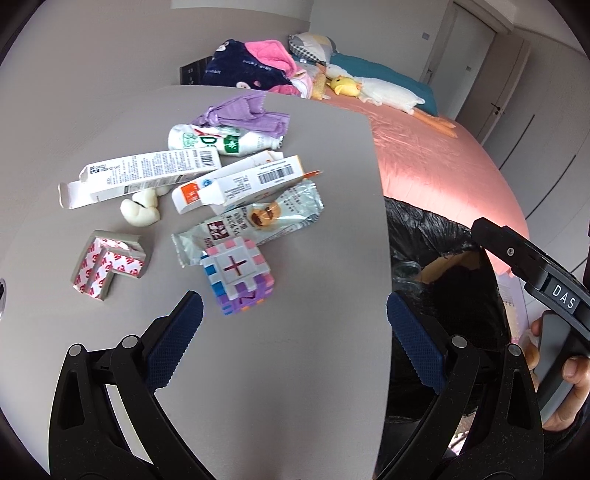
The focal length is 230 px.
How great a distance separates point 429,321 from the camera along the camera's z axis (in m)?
0.08

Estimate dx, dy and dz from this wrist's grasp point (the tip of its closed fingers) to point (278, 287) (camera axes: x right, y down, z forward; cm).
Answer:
(-1.5, 0.8, 5.4)

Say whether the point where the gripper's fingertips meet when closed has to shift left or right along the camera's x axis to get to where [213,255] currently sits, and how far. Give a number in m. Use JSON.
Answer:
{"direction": "left", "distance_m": 0.056}

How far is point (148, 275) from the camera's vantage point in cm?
16.5

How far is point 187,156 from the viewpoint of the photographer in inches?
7.87

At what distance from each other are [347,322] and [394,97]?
1.69 m

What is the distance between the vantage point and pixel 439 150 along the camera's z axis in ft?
3.67

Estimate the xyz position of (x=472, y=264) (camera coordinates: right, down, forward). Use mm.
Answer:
(410, 69, 412)

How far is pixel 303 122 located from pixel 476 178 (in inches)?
50.89

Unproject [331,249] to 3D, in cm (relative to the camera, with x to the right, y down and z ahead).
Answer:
(3.3, 1.3, 21.6)

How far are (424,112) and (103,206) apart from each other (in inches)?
78.08

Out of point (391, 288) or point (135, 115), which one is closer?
point (391, 288)

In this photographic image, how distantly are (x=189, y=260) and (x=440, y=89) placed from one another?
4.55 m

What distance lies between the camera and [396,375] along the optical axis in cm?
39.1

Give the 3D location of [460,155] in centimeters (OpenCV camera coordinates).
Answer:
(110.0, -53.2, 116.9)

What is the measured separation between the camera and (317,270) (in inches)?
7.89

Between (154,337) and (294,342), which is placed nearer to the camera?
(154,337)

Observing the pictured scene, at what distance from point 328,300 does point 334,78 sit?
1.68 meters

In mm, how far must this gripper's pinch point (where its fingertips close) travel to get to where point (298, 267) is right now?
69

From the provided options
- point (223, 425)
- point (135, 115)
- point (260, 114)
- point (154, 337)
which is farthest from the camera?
point (135, 115)

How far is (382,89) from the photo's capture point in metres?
1.30

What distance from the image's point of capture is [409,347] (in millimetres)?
82

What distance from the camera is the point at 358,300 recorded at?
0.19 meters

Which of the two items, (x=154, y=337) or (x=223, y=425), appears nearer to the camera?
(x=154, y=337)

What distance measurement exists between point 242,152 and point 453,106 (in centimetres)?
446.4

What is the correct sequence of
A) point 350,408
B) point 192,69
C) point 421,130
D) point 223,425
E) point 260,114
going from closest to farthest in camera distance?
point 223,425, point 350,408, point 260,114, point 192,69, point 421,130

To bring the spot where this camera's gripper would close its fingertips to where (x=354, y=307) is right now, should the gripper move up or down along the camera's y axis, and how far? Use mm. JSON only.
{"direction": "down", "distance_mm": 27}
